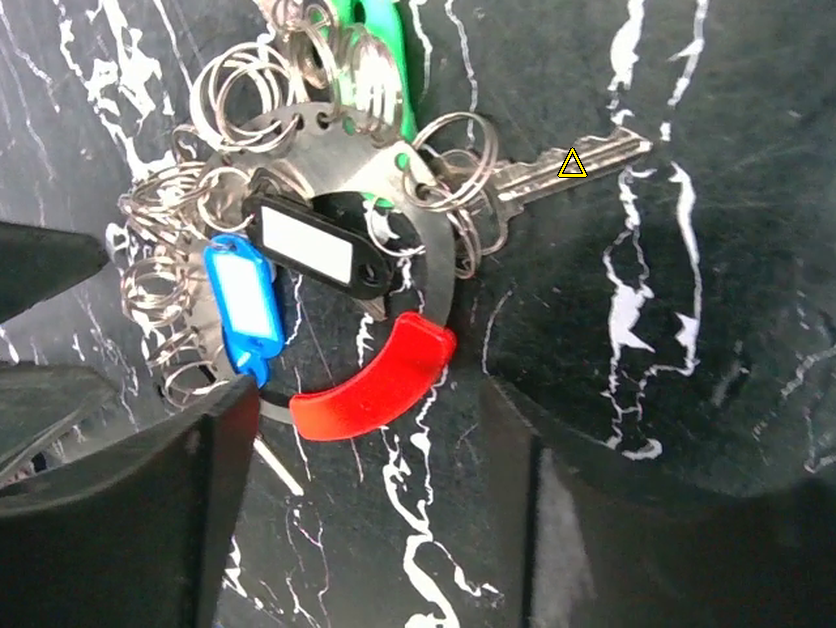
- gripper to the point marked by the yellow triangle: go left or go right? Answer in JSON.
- {"value": "right"}
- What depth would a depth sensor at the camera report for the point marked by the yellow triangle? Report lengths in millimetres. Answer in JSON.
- {"value_mm": 114}
